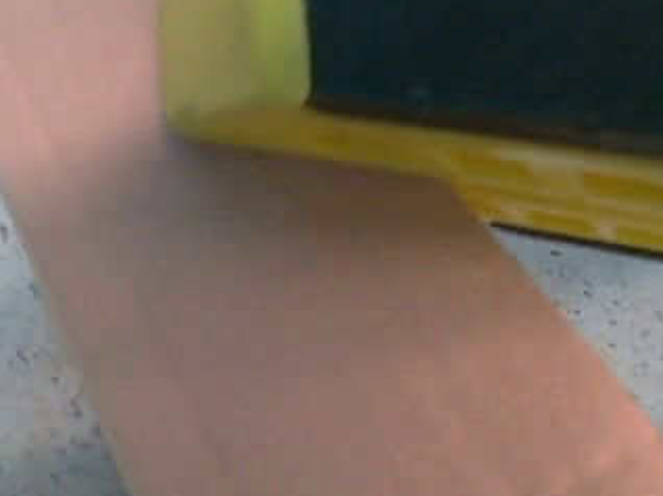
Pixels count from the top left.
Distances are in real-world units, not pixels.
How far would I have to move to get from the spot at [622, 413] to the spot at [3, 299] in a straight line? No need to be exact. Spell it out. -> eighteen centimetres
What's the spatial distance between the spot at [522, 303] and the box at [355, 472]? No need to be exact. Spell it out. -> two centimetres
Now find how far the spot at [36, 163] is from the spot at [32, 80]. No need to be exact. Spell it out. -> one centimetre
